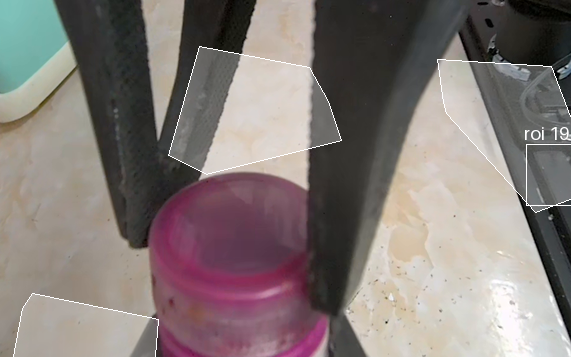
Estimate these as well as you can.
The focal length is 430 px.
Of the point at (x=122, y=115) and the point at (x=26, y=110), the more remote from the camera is the point at (x=26, y=110).
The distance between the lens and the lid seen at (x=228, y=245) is seventy-four millimetres.
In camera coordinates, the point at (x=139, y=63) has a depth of sixty-nine millimetres.
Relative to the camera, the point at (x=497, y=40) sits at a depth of four hundred thirteen millimetres.
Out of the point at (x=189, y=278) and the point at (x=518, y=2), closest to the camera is the point at (x=189, y=278).
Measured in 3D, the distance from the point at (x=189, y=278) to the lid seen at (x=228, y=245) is eight millimetres.
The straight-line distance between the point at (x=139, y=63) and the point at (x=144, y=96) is six millimetres.
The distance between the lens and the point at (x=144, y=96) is seventy-three millimetres.
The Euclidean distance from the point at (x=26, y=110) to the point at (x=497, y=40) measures four hundred eighty-seven millimetres.
